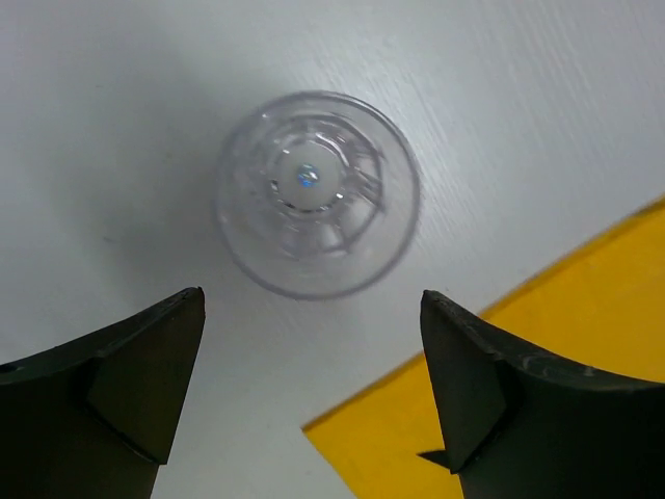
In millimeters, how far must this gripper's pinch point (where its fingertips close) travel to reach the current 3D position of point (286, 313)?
126

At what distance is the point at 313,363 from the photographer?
284mm

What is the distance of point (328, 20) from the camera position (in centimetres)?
22.1

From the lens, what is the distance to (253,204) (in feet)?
0.814

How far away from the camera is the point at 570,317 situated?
0.939 ft

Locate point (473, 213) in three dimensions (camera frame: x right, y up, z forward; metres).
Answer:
(0.095, 0.025, 0.259)

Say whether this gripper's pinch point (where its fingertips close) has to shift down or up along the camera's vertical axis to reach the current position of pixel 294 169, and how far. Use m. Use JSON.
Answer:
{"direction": "up", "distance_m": 0.066}

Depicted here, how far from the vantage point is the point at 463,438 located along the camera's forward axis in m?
0.100

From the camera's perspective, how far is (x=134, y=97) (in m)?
0.225

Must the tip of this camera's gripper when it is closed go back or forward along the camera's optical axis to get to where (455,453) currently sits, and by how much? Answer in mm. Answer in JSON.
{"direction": "back", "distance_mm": 42}

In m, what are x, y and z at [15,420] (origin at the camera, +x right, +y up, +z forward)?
(-0.046, -0.025, 0.060)

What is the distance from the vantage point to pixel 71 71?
21.9 centimetres

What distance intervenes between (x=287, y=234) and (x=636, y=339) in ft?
0.872

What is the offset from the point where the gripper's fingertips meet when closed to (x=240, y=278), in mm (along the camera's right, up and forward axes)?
(-49, 1, 112)

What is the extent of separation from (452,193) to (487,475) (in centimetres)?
19.3

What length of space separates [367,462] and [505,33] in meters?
0.306

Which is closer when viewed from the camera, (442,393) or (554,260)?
(442,393)

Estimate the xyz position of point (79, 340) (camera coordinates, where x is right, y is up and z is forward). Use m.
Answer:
(-0.058, -0.020, 0.095)

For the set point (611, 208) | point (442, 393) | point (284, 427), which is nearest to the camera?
point (442, 393)

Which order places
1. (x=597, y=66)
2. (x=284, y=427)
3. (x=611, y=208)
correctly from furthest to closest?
(x=284, y=427) > (x=611, y=208) > (x=597, y=66)

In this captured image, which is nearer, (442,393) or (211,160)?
(442,393)

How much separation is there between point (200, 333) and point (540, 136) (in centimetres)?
22.8

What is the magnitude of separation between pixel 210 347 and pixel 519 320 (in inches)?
8.43

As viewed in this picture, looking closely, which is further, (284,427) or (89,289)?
(284,427)

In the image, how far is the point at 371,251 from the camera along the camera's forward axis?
0.262 meters

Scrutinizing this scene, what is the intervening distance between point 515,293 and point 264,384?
18.5 centimetres

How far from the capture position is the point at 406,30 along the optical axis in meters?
0.225
